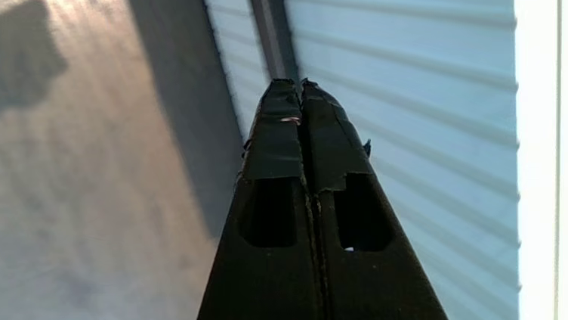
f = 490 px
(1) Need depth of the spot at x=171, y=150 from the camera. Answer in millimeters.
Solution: 553
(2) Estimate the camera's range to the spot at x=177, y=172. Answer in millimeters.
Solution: 566
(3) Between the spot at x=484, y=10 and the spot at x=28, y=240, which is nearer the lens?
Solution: spot at x=484, y=10
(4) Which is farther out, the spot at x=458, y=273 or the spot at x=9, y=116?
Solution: spot at x=9, y=116
